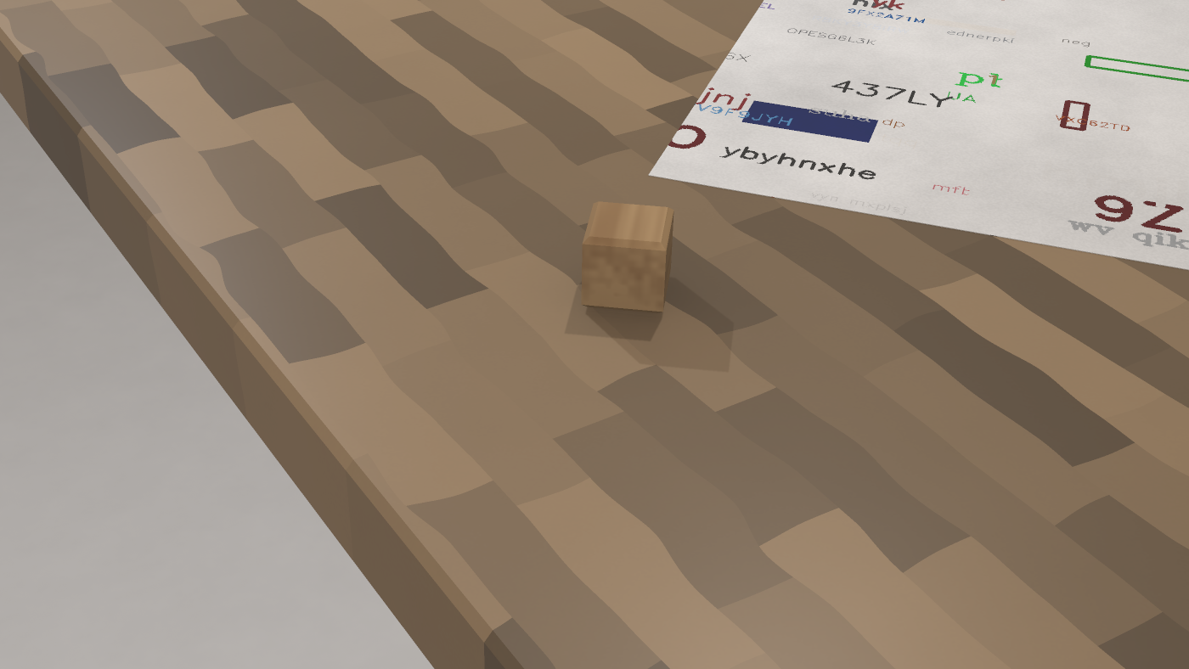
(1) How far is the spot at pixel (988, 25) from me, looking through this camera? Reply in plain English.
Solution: The distance from the camera to the spot at pixel (988, 25) comes out to 53.3 centimeters.
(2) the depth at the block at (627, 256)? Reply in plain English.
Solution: The camera is separated from the block at (627, 256) by 37.3 centimeters.
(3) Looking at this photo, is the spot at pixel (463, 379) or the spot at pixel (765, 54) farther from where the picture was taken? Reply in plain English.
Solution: Between the spot at pixel (463, 379) and the spot at pixel (765, 54), the more distant from the lens is the spot at pixel (765, 54).
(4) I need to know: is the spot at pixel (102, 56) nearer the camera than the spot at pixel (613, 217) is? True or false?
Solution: false
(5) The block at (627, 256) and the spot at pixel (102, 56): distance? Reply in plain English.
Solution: The block at (627, 256) and the spot at pixel (102, 56) are 22.0 centimeters apart.
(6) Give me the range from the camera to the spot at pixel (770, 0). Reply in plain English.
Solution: The estimated depth of the spot at pixel (770, 0) from the camera is 54.9 centimeters.
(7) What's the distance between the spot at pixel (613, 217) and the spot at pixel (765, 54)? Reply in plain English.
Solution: As the crow flies, the spot at pixel (613, 217) to the spot at pixel (765, 54) is 15.3 centimeters.
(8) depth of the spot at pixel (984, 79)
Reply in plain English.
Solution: The spot at pixel (984, 79) lies at roughly 49.7 centimeters from the camera.
